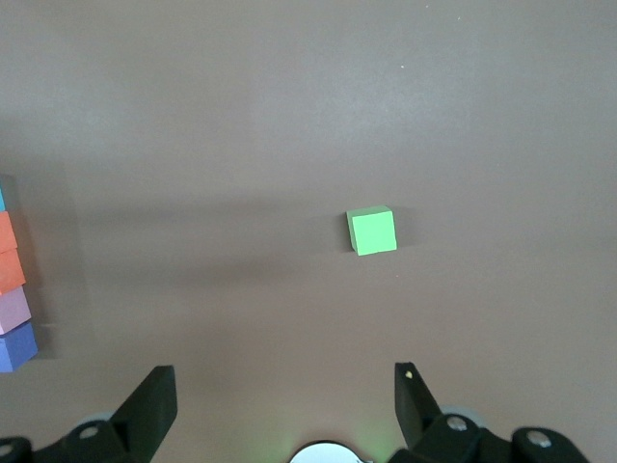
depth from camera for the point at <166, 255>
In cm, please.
61.3 centimetres.
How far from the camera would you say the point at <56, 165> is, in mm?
580 millimetres.
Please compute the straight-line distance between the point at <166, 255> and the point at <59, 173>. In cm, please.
20.8 centimetres.
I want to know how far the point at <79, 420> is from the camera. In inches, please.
27.0 inches.
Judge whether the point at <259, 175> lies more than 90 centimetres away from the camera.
No.
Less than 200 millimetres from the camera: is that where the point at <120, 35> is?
No.
